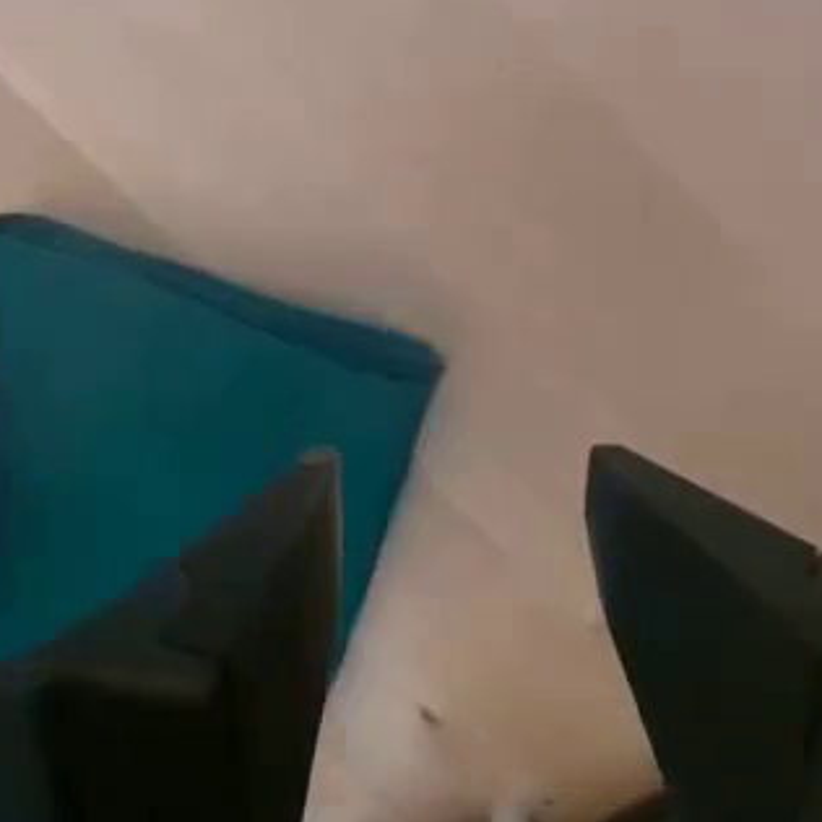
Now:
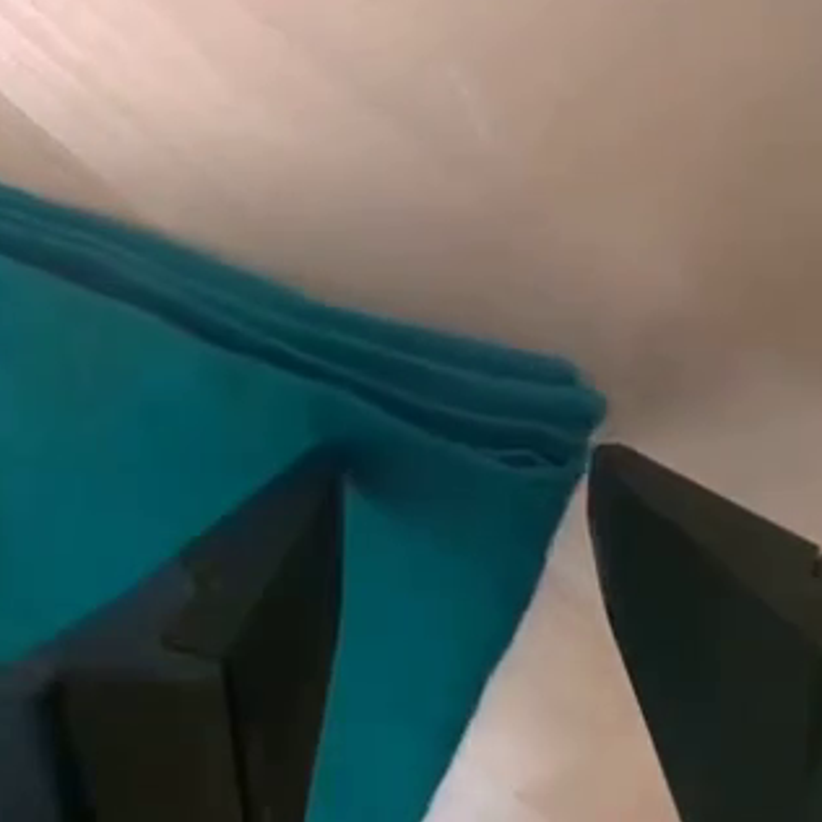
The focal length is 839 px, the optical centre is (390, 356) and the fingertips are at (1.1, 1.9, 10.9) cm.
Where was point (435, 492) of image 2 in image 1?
[355, 413]
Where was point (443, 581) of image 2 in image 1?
[357, 471]
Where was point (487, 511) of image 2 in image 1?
[377, 413]
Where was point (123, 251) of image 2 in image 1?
[183, 276]
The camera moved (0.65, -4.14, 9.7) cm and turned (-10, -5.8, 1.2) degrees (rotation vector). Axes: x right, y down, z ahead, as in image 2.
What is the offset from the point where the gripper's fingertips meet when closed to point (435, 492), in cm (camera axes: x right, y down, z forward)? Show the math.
Same point in image 1: (355, 413)
Lens distortion: small
With the camera's turn undone = (355, 413) rotated by (10, 5.8, -1.2) degrees = (440, 266)
Shift in y = 266 - 492 = -226 px
Pixels from centre = 266 - 356 = -90 px
Depth = (focal length × move down - pixels from centre × move ahead) / shift = (839 × (-4.14) - (-90) × 9.7) / (-226) = (-3473.46 - (-873)) / (-226) = -2600.46 / (-226) = 11.5 cm
Right of the camera = (x - centre x) × depth / focal length = (435 - 390) × 11.5 / 839 = 0.6 cm
Down from the camera = (y - centre y) × depth / focal length = (492 - 356) × 11.5 / 839 = 1.9 cm
Offset = (right, down, depth) - fingertips = (0.6, 1.9, 11.5) - (1.1, 1.9, 10.9) = (-0.5, 0.0, 0.6) cm
Would closing now pinch that exact spot? maybe
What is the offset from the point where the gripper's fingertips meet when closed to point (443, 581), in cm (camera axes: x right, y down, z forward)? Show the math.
Same point in image 1: (357, 471)
Lens distortion: small
With the camera's turn undone = (357, 471) rotated by (10, 5.8, -1.2) degrees = (443, 324)
Shift in y = 324 - 581 = -257 px
Pixels from centre = 324 - 356 = -32 px
Depth = (focal length × move down - pixels from centre × move ahead) / shift = (839 × (-4.14) - (-32) × 9.7) / (-257) = (-3473.46 - (-310.4)) / (-257) = -3163.06 / (-257) = 12.3 cm
Right of the camera = (x - centre x) × depth / focal length = (443 - 390) × 12.3 / 839 = 0.8 cm
Down from the camera = (y - centre y) × depth / focal length = (581 - 356) × 12.3 / 839 = 3.3 cm
Offset = (right, down, depth) - fingertips = (0.8, 3.3, 12.3) - (1.1, 1.9, 10.9) = (-0.3, 1.4, 1.4) cm
Would closing now pinch that exact spot? no
